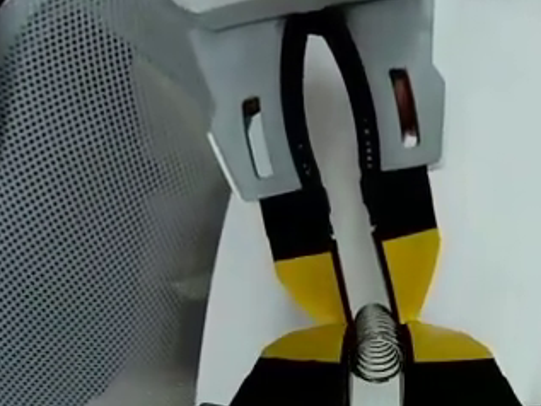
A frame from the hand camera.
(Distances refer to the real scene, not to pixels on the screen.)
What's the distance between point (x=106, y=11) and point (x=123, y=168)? approximately 96 millimetres
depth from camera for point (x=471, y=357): approximately 75 millimetres
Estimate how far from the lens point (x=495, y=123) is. approximately 197 millimetres
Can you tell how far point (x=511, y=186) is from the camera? approximately 187 millimetres
